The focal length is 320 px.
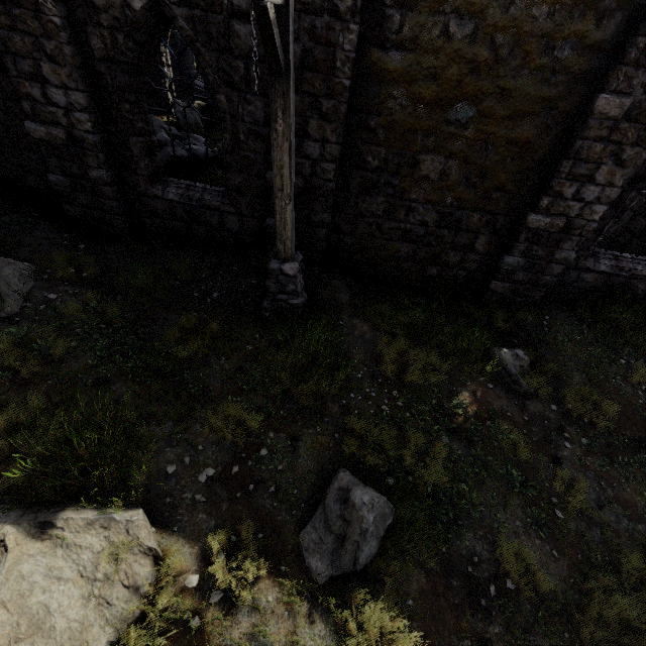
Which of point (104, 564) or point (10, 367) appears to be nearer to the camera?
point (104, 564)

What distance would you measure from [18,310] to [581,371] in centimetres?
1037

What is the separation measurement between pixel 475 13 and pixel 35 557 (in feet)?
27.8

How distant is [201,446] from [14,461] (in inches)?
73.5

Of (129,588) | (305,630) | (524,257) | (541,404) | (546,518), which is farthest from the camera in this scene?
(524,257)

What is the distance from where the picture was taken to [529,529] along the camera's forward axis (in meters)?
4.63

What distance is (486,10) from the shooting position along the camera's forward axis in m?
4.85

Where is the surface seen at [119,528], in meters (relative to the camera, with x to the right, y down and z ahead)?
(-2.00, 2.02, 3.17)

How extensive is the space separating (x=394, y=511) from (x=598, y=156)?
22.3 feet

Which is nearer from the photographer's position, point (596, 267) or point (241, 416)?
point (241, 416)

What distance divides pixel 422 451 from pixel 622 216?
10.8 metres

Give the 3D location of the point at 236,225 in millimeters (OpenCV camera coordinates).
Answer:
(-2023, -2283, 7570)

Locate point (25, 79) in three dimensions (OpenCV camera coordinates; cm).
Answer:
(-527, -432, 573)

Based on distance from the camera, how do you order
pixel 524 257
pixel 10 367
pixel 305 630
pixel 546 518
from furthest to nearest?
pixel 524 257 → pixel 546 518 → pixel 10 367 → pixel 305 630

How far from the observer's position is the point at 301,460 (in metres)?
4.72

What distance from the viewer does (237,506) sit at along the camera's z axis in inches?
155

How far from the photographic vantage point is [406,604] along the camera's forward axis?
3.58 m

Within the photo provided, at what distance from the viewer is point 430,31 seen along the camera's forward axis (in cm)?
508

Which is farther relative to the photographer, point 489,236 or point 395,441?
point 489,236

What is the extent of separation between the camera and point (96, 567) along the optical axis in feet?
9.60

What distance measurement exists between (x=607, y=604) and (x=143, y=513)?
18.5ft

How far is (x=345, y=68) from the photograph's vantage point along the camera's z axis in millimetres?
5219

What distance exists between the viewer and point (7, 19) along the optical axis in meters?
5.19
